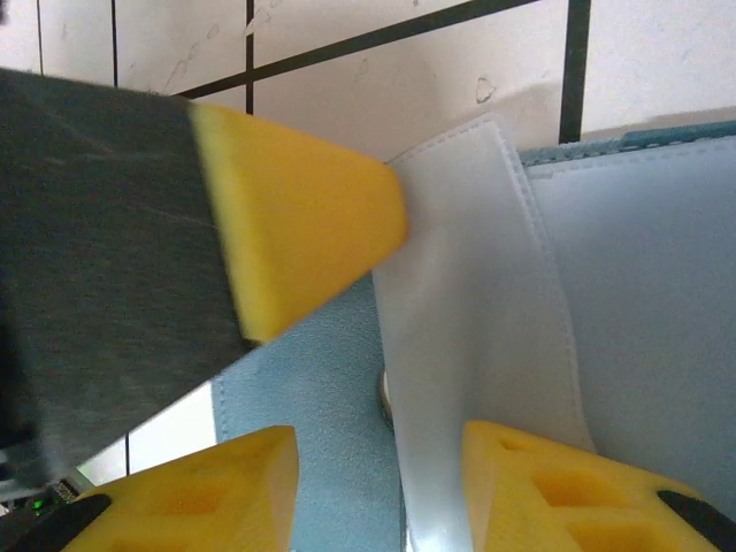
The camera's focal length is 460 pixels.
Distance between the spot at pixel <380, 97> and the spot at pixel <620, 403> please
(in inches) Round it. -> around 3 inches
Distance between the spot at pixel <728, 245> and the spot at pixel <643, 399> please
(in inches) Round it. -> around 1 inch
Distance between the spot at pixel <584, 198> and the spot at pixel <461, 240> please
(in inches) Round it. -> around 1 inch
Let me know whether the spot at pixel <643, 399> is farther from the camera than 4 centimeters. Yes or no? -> yes
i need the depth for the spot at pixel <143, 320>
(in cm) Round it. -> around 6 centimeters
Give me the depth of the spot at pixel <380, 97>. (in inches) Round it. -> around 4 inches
